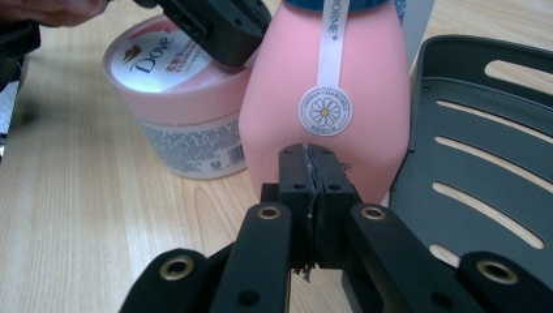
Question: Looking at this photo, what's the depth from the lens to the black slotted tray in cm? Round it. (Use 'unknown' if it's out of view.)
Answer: 18

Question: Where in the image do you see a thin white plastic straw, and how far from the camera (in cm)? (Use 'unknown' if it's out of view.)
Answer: unknown

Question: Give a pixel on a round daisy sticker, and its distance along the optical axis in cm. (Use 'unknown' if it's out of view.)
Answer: (324, 111), 9 cm

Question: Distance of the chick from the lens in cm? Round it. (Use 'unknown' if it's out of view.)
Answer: unknown

